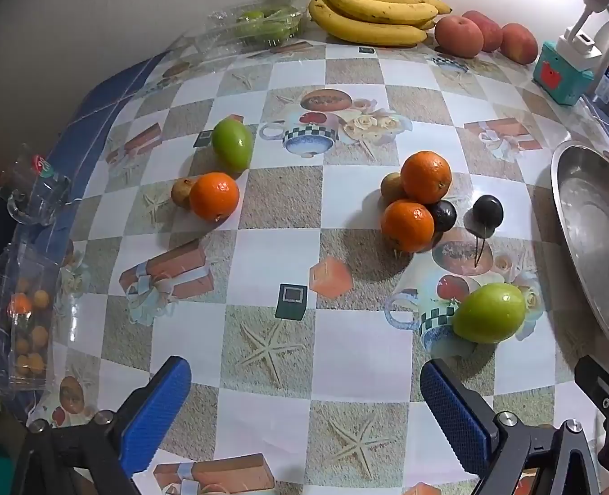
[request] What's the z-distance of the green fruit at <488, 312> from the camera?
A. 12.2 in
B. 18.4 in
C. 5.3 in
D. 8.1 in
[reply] C
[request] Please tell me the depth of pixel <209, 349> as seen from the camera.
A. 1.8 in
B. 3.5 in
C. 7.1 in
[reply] C
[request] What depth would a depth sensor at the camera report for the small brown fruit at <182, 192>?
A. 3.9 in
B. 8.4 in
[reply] B
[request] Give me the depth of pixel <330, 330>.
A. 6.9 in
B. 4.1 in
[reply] A
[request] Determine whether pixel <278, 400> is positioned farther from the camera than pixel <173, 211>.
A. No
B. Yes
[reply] A
